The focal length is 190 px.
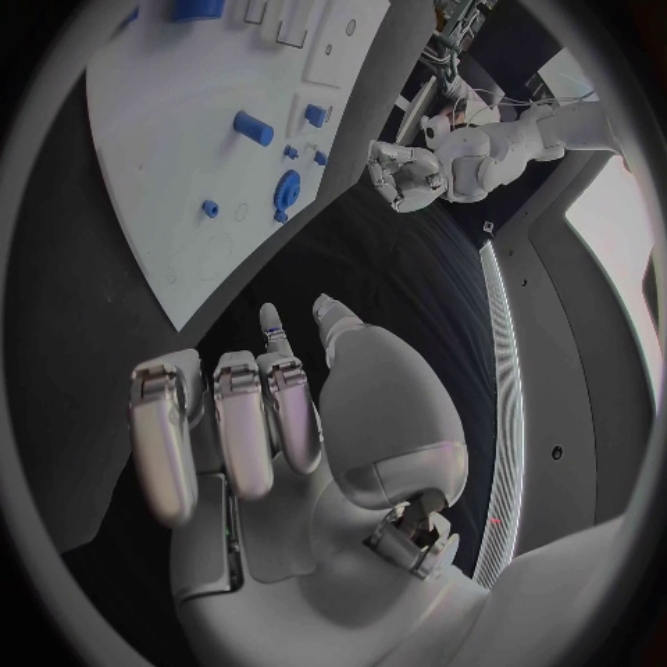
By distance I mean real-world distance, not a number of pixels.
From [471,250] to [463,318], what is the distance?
1.76 metres

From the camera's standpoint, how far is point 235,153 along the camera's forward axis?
5.43 inches

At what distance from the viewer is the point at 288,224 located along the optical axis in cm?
39.6

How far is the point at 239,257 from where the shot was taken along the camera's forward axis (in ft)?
0.92

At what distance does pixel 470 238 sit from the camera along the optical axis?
8.406 feet

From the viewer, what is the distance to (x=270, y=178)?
0.23 metres

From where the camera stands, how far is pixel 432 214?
1.91 m

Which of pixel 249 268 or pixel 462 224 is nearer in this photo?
pixel 249 268

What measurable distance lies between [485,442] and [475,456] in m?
0.17

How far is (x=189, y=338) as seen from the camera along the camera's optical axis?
0.26 m

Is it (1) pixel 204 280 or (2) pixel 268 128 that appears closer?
(2) pixel 268 128

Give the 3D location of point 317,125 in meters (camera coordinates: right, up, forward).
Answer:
(-0.014, 0.220, 0.189)

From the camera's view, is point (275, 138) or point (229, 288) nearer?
point (275, 138)

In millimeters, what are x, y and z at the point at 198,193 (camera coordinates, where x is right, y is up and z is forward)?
(-118, 102, 128)

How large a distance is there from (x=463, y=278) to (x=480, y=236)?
5.690ft

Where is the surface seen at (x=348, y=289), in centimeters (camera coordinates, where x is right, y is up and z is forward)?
(8.9, 15.7, 82.3)

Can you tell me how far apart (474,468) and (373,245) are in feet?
4.17

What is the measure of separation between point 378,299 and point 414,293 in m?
0.34

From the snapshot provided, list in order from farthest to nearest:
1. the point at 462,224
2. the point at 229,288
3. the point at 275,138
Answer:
the point at 462,224 → the point at 229,288 → the point at 275,138

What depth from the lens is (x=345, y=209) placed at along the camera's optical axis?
1.05 m

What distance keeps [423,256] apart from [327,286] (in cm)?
99.0

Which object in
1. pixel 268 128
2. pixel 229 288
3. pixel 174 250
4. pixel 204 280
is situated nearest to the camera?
pixel 268 128

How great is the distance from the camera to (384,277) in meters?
0.98
